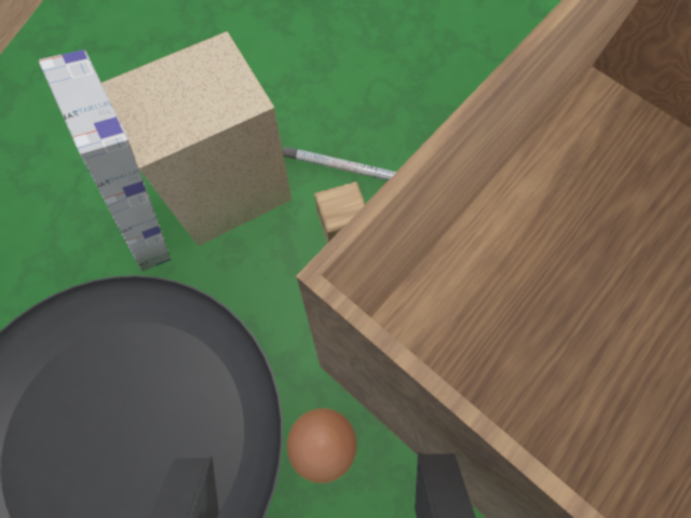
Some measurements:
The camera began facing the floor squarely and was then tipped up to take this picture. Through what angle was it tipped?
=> 20°.
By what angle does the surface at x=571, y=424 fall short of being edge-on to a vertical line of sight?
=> 90°.
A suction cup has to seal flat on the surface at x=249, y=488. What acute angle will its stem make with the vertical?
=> 31°.
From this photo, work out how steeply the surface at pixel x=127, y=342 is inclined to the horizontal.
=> 0°.
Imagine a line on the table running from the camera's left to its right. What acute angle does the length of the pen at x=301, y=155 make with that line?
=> 14°.
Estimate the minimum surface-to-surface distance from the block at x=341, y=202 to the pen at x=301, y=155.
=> 2.2 centimeters.
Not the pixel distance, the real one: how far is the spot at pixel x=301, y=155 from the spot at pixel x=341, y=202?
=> 6.6 centimeters.
